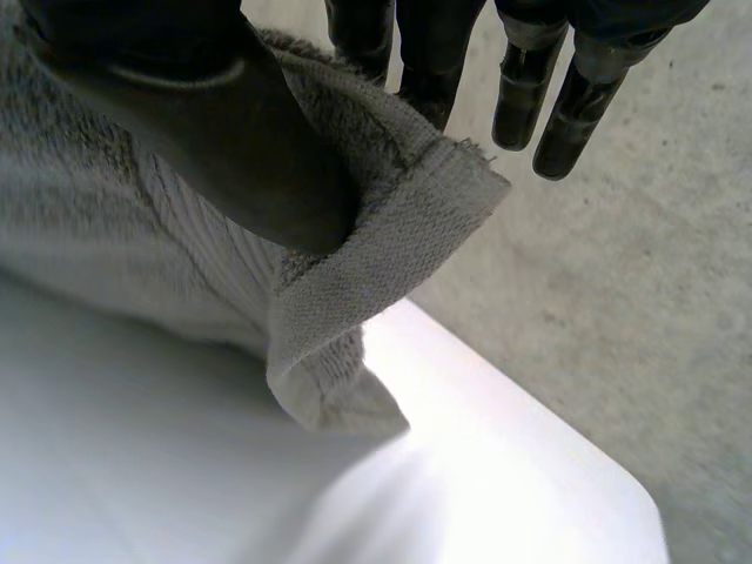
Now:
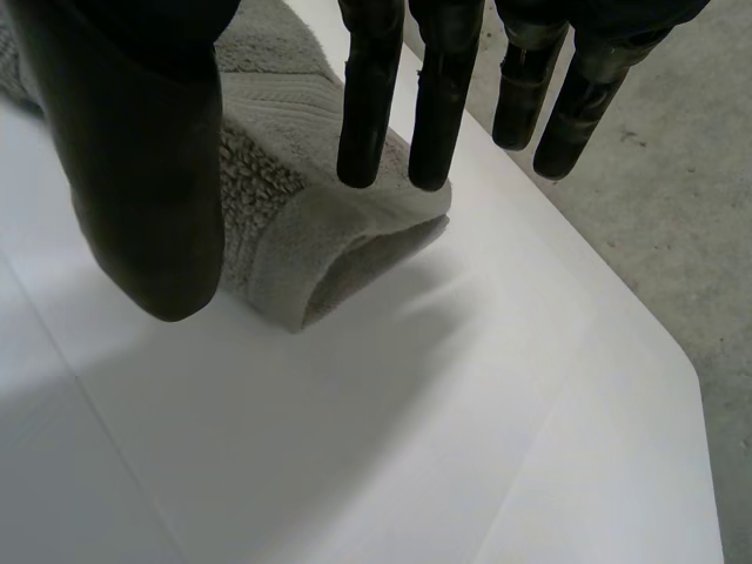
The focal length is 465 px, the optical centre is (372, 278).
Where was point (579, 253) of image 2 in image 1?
[536, 419]
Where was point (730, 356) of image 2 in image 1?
[677, 482]
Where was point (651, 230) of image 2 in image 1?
[587, 388]
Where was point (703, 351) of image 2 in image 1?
[656, 481]
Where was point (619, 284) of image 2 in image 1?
[574, 437]
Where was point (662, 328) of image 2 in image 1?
[617, 468]
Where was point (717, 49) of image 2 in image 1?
[592, 255]
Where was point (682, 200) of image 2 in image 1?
[602, 362]
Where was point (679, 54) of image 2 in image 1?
[568, 259]
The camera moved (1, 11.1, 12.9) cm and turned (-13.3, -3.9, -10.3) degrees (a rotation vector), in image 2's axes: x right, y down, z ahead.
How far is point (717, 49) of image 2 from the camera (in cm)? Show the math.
Match in image 1: (592, 255)
Lens distortion: small
With the camera's turn undone = (592, 255) rotated by (13.3, 3.9, 10.3) degrees = (650, 188)
Shift in y = 188 - 49 = 139 px
Pixels from centre = 188 - 278 = -90 px
Depth = (focal length * move down - pixels from centre * move ahead) / shift = (465 * 11.1 - (-90) * 12.9) / 139 = (5161.5 - (-1161)) / 139 = 6322.5 / 139 = 45.5 cm
